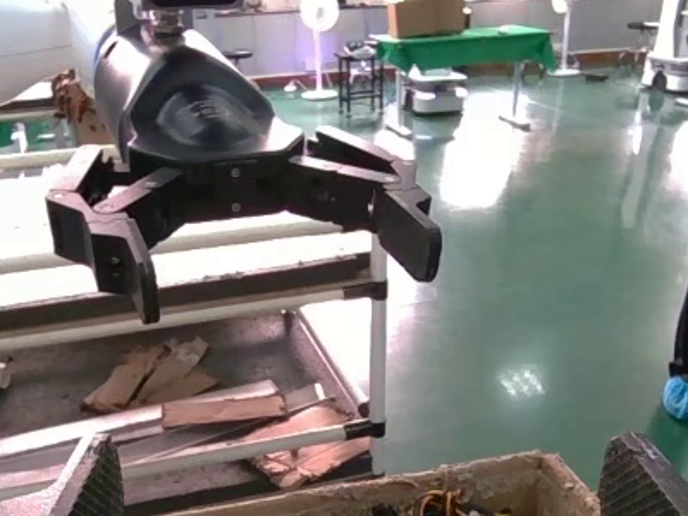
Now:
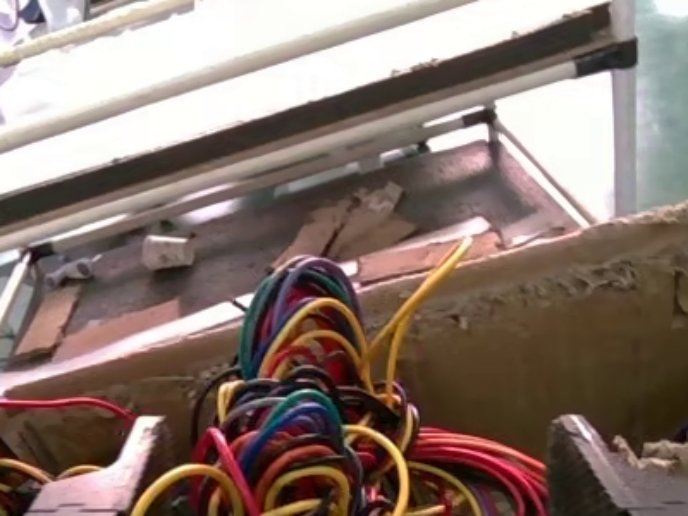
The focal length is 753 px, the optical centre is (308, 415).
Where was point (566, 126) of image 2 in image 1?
hidden
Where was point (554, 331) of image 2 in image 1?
out of view
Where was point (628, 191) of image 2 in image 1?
[379, 384]
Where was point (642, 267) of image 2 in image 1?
out of view
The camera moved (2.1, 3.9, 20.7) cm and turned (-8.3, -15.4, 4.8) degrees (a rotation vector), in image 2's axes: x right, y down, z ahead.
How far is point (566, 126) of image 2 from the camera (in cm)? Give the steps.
Match in image 1: hidden, so can't triangulate
Depth by eye ≈ 232.4 cm
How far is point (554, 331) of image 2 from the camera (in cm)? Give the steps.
Match in image 1: out of view, so can't triangulate
Depth by eye ≈ 25.6 cm
